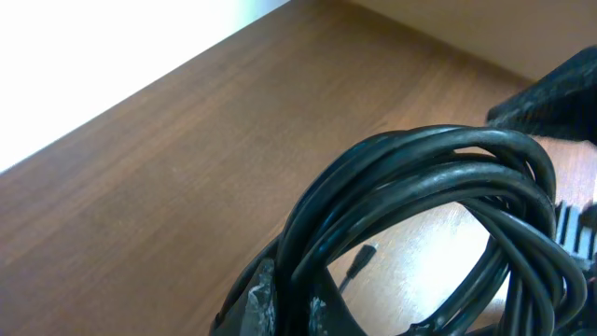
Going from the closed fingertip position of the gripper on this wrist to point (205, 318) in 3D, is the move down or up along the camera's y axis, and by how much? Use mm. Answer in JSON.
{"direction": "down", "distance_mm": 154}

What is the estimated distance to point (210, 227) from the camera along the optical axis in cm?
44.6

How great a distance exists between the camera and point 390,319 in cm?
39.8

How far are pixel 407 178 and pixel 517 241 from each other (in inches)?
2.15

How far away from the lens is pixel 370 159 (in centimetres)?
8.4

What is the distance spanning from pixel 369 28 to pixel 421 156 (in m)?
0.822

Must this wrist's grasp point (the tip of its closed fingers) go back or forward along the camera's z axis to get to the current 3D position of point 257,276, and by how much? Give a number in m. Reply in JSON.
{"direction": "back", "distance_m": 0.017}

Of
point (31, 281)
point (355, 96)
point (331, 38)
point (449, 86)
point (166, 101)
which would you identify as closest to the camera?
point (31, 281)

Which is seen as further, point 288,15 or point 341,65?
point 288,15

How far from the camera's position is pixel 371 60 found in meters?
0.720

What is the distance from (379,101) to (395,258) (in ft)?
1.102

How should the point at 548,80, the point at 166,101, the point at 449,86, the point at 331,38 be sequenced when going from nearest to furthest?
the point at 548,80
the point at 166,101
the point at 449,86
the point at 331,38

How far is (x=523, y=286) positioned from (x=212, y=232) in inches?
15.57

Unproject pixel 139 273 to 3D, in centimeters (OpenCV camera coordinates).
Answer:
(-21.3, 13.9, 40.0)

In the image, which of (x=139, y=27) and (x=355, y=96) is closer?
(x=139, y=27)

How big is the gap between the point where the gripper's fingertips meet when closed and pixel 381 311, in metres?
0.363

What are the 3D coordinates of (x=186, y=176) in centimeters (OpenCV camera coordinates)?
(-18.4, 1.3, 49.1)

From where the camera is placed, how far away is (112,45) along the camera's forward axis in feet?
1.643

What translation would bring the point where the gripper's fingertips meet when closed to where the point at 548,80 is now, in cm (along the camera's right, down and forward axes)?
(17.0, -9.3, 10.8)

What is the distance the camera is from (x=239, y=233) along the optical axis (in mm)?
444

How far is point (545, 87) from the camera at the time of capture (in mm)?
202

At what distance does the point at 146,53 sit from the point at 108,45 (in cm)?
7.5

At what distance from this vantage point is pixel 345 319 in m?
0.060

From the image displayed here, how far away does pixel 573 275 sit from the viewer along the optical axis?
0.351 ft

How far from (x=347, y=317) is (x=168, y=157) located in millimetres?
506

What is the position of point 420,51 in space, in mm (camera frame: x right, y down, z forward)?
(305, -295, 761)

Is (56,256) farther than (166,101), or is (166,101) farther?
(166,101)
